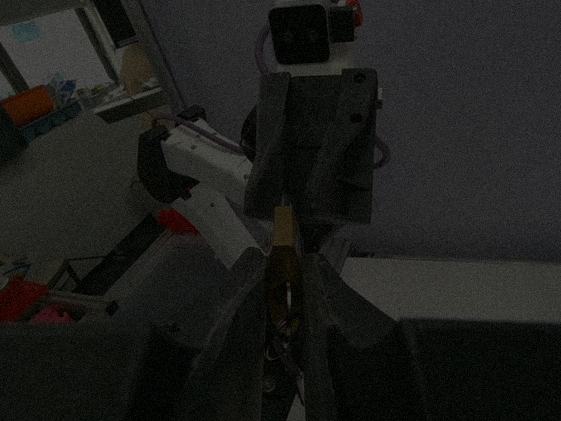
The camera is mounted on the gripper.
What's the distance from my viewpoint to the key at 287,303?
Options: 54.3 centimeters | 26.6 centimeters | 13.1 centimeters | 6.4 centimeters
13.1 centimeters

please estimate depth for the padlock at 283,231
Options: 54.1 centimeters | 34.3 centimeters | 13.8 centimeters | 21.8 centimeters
13.8 centimeters

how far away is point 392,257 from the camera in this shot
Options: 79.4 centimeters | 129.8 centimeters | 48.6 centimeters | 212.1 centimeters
79.4 centimeters

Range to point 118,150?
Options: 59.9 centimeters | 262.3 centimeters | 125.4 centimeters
262.3 centimeters

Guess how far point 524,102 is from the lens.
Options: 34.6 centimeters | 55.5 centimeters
55.5 centimeters

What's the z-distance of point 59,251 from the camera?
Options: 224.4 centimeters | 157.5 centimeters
224.4 centimeters

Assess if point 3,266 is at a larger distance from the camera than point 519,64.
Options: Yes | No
Yes

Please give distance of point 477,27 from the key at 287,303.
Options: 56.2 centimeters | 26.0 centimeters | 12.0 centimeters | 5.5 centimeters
56.2 centimeters

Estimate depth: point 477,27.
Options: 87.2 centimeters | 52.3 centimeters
52.3 centimeters

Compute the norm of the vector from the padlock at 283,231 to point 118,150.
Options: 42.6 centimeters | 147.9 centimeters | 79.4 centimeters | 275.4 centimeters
275.4 centimeters

